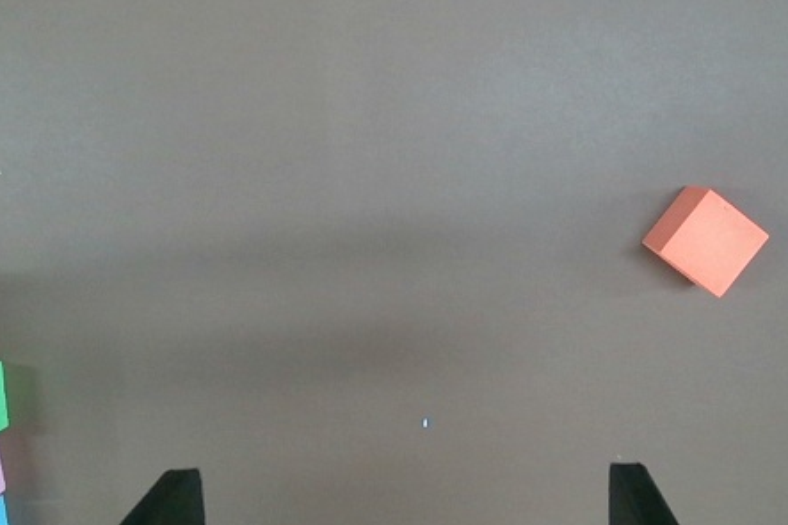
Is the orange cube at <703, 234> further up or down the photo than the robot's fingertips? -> Up.
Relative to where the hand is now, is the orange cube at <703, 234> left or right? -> Right.
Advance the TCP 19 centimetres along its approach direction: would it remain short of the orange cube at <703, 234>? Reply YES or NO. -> YES.
